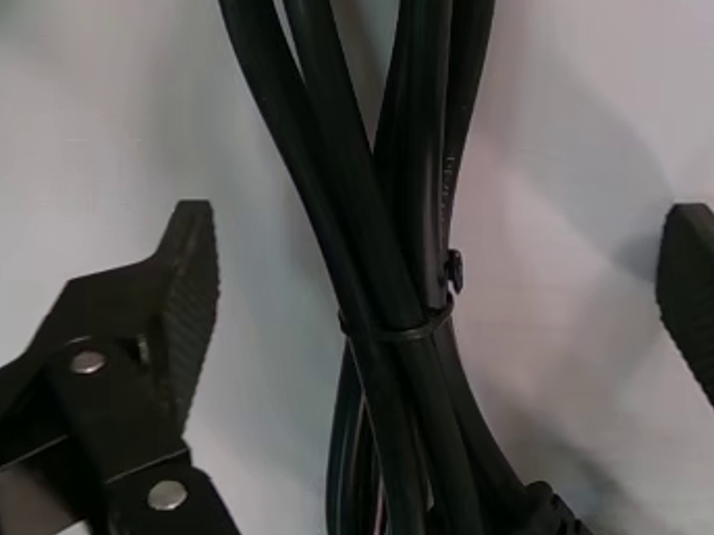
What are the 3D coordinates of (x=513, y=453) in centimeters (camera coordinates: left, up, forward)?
(-3.1, -3.7, 18.3)

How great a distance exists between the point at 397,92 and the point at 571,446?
0.264 ft

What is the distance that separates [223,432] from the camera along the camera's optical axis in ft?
0.667

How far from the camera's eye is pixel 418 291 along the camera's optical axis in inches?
5.95

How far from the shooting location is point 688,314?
5.71 inches

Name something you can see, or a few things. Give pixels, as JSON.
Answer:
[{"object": "thick black bundled cable", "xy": [376, 77]}]

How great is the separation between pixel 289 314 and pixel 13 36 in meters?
0.079

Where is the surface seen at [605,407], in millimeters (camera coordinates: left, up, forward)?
(-47, -26, 173)

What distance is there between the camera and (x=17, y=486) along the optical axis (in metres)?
0.108

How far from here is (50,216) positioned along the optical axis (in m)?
0.195

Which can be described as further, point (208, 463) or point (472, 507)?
point (208, 463)

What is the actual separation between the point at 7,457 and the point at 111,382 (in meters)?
0.014

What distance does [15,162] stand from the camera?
0.193 metres

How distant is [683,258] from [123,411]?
0.091 m

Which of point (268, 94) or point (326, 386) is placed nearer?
point (268, 94)

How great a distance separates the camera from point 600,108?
151 millimetres

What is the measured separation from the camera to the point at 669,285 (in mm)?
152

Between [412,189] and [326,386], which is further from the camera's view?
[326,386]
